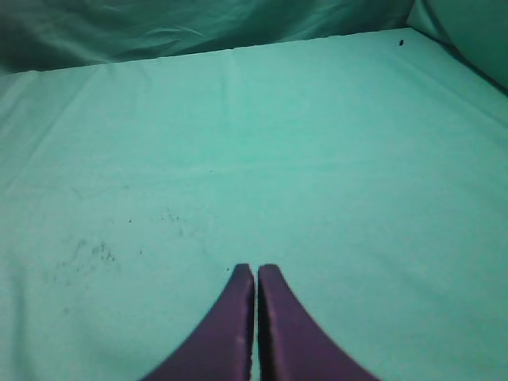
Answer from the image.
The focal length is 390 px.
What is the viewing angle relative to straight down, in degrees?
Roughly 50 degrees.
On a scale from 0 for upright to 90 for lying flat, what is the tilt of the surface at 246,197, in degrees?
Roughly 90 degrees.
